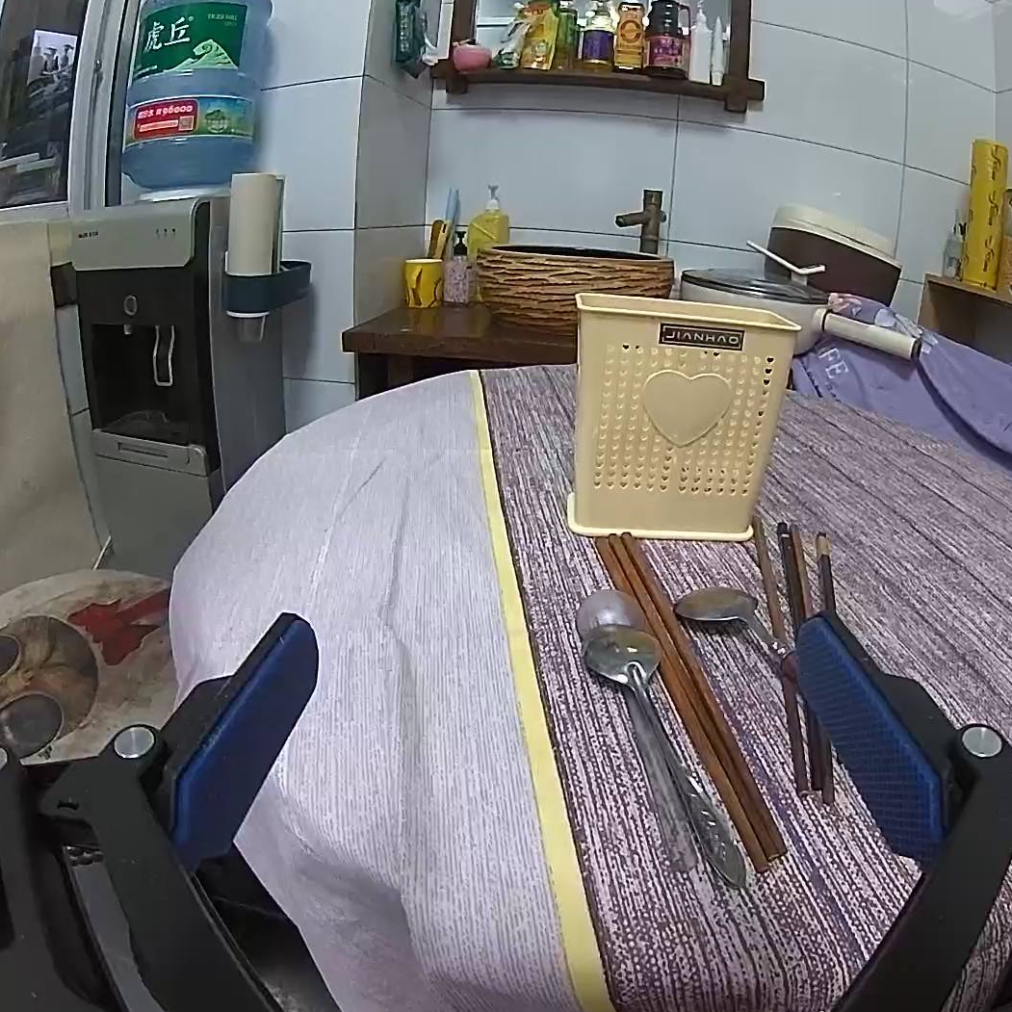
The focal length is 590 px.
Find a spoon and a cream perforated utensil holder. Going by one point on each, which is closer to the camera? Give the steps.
Spoon: pixel (626, 656), depth: about 27.6 cm
Cream perforated utensil holder: pixel (679, 391), depth: about 36.0 cm
Compare the depths: 27.6 < 36.0
Answer: spoon
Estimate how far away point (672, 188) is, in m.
1.28
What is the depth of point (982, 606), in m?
0.32
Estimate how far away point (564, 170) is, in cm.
128.8
